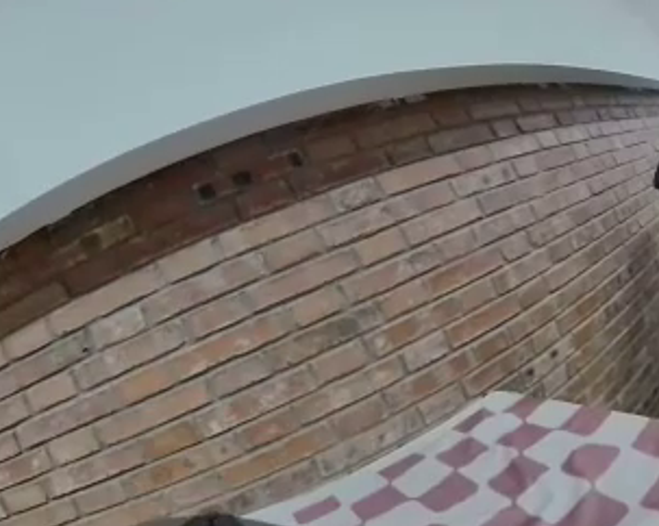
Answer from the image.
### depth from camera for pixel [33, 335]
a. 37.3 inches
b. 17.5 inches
b

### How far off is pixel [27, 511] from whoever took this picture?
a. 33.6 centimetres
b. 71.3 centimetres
a

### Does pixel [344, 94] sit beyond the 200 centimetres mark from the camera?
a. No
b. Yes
a

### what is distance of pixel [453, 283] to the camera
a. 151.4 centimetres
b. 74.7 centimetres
b

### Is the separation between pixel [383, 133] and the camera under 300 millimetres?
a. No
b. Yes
a

